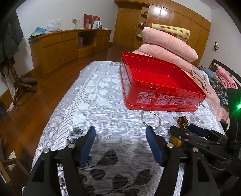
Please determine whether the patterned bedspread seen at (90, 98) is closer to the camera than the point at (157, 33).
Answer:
yep
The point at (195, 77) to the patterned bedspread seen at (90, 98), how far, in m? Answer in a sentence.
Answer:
The point at (195, 77) and the patterned bedspread seen at (90, 98) are 1.039 m apart.
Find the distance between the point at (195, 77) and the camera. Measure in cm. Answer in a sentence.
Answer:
Relative to the camera, the point at (195, 77) sits at a depth of 72.9 cm.
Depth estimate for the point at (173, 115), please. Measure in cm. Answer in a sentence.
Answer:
Seen from the camera, the point at (173, 115) lies at a depth of 20.3 cm.
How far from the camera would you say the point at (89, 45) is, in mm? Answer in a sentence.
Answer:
From the lens, the point at (89, 45) is about 1773 mm away.
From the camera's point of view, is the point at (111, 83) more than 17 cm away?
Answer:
yep
